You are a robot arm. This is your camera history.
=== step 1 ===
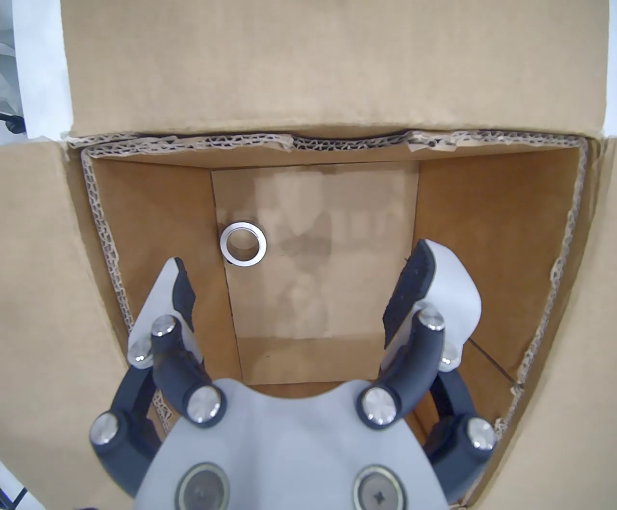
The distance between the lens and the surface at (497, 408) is 14.9 cm.
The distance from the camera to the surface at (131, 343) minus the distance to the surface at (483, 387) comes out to -8.2 cm.
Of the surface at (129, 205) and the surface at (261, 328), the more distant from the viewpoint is the surface at (261, 328).
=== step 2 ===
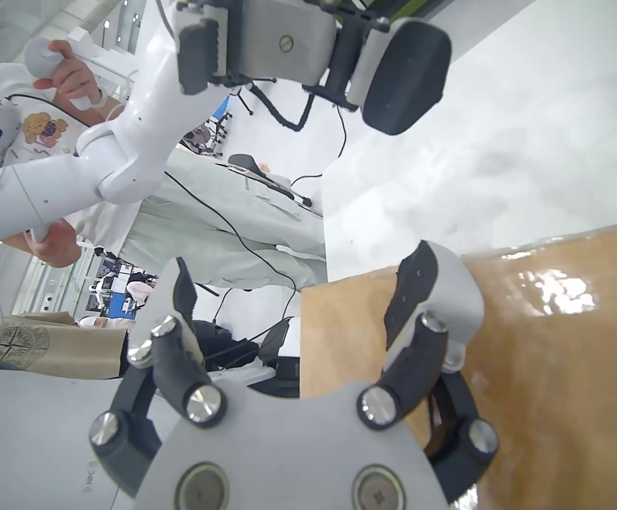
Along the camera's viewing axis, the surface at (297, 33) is 12.2 cm out.
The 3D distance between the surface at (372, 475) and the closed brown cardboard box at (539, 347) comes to 9.1 cm.
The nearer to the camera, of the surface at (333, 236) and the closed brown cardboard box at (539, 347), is the closed brown cardboard box at (539, 347).
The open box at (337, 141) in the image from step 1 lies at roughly 10.4 cm from the camera.
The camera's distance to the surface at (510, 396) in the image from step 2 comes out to 8.7 cm.
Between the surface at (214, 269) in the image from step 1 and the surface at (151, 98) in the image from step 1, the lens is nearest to the surface at (151, 98) in the image from step 1.
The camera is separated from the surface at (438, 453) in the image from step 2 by 5.8 cm.
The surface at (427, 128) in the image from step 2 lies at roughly 32.4 cm from the camera.
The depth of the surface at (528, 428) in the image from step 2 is 7.9 cm.
